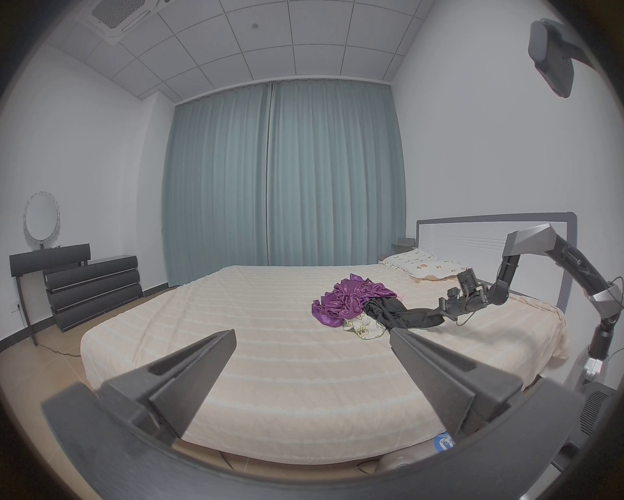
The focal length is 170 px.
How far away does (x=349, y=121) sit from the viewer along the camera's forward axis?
1798 mm

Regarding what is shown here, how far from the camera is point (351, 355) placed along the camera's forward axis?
0.42 meters

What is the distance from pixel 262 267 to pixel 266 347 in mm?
1241

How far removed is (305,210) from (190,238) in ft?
5.25

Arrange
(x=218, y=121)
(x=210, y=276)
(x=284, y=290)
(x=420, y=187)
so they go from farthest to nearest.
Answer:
(x=218, y=121) > (x=420, y=187) > (x=210, y=276) > (x=284, y=290)

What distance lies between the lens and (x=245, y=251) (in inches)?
78.75

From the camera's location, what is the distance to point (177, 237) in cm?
199.6

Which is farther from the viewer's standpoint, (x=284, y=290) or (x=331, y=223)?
(x=331, y=223)

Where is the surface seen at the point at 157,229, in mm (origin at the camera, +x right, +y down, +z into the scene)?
(-2186, -280, 1878)

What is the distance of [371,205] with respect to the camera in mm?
1932

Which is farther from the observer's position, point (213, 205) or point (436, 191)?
point (213, 205)

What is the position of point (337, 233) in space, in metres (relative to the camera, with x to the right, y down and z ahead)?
(0.308, -0.192, 1.963)

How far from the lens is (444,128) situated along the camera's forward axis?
3.391ft

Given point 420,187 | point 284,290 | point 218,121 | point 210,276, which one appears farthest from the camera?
point 218,121

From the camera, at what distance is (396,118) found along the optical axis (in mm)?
1768

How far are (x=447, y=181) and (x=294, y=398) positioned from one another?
174.2cm

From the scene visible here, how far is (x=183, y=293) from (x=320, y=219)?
1.54m

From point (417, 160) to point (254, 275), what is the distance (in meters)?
2.03

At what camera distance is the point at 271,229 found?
6.434ft

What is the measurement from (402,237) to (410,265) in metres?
0.93

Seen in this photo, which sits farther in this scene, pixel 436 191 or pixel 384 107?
pixel 384 107

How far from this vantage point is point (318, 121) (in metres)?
1.81

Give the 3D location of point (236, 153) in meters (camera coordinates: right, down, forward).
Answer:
(-0.940, -1.217, 1.857)
